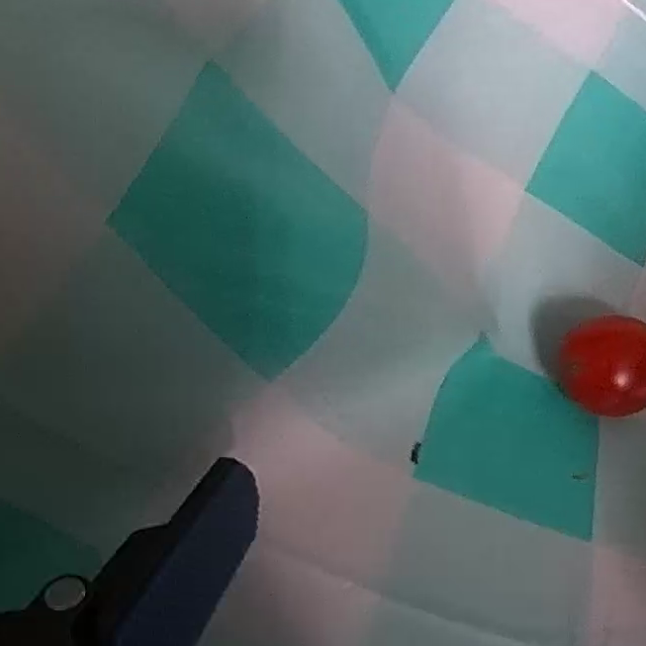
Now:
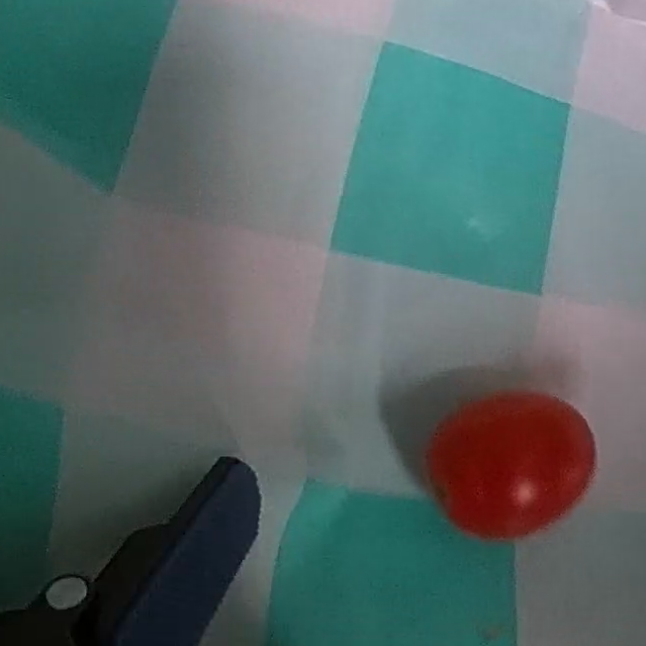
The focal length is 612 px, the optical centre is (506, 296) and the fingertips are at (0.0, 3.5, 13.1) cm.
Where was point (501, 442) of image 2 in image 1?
[621, 341]
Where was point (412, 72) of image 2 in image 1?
[602, 96]
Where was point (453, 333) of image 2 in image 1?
[587, 273]
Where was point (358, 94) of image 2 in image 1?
[566, 98]
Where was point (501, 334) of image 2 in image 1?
[615, 284]
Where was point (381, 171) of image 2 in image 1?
[568, 152]
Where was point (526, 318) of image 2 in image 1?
[632, 279]
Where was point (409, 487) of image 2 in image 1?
[536, 368]
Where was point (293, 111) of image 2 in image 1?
[524, 92]
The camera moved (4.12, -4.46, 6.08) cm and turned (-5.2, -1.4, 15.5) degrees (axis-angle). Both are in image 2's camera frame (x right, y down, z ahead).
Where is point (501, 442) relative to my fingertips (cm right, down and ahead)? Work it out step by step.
In image 1: (621, 341)
Lens distortion: small
Without the rotation = (621, 341) rotated by (5.2, 1.4, -15.5) degrees = (637, 252)
Shift in y = 252 − 442 = -190 px
Pixels from centre = 252 − 296 = -44 px
Depth = (focal length × move down − pixels from centre × move ahead) ÷ shift = (612 × (-4.46) − (-44) × 6.08) ÷ (-190) = (-2729.52 − (-267.52)) ÷ (-190) = -2462 ÷ (-190) = 13.0 cm
Right of the camera = (x − centre x) × depth ÷ focal length = (501 − 506) × 13.0 ÷ 612 = -0.1 cm
Down from the camera = (y − centre y) × depth ÷ focal length = (442 − 296) × 13.0 ÷ 612 = 3.1 cm
Offset = (right, down, depth) − fingertips = (-0.1, 3.1, 13.0) − (0.0, 3.5, 13.1) = (-0.1, -0.4, -0.1) cm
If I closed now, would that point be between the fingertips? yes
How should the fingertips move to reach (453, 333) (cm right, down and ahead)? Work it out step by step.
In image 1: (587, 273)
Lens distortion: small
Without the rotation = (587, 273) rotated by (5.2, 1.4, -15.5) degrees = (586, 194)
Shift in y = 194 − 333 = -139 px
Pixels from centre = 194 − 296 = -102 px
Depth = (focal length × move down − pixels from centre × move ahead) ÷ shift = (612 × (-4.46) − (-102) × 6.08) ÷ (-139) = (-2729.52 − (-620.16)) ÷ (-139) = -2109.36 ÷ (-139) = 15.2 cm
Right of the camera = (x − centre x) × depth ÷ focal length = (453 − 506) × 15.2 ÷ 612 = -1.3 cm
Down from the camera = (y − centre y) × depth ÷ focal length = (333 − 296) × 15.2 ÷ 612 = 0.9 cm
Offset = (right, down, depth) − fingertips = (-1.3, 0.9, 15.2) − (0.0, 3.5, 13.1) = (-1.3, -2.6, 2.1) cm
If I closed now, would that point be between the fingertips? no
